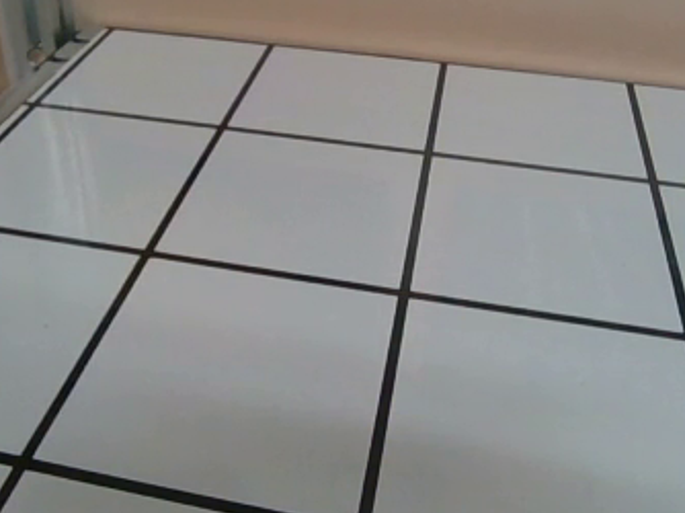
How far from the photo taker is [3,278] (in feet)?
0.97

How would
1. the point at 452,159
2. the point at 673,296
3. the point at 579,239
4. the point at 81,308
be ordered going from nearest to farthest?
the point at 81,308
the point at 673,296
the point at 579,239
the point at 452,159

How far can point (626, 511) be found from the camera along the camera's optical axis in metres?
0.23

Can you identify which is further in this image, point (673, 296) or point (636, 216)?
point (636, 216)

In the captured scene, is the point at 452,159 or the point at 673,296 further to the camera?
the point at 452,159

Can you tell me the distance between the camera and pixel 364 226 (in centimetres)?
33.2

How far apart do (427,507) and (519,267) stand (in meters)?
0.12

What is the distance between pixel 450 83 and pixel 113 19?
0.24m

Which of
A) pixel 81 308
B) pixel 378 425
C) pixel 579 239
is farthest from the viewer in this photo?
pixel 579 239

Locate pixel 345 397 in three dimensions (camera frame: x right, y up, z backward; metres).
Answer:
(0.001, -0.044, -0.260)

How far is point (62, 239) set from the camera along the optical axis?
0.32 m

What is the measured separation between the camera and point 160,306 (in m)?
0.29

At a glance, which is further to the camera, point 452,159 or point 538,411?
point 452,159

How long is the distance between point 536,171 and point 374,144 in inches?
2.95

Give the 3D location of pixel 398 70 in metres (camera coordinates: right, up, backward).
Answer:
(0.031, 0.103, -0.446)

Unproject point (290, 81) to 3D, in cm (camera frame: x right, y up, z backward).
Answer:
(-2.8, 9.5, -43.2)

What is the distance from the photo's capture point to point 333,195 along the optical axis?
0.35 metres

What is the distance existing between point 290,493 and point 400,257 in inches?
4.51

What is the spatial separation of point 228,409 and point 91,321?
0.06 metres

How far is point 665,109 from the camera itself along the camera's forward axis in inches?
16.60

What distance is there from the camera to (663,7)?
45.5 cm

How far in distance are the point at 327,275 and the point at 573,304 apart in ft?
0.29

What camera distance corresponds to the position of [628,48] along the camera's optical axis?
47.1cm
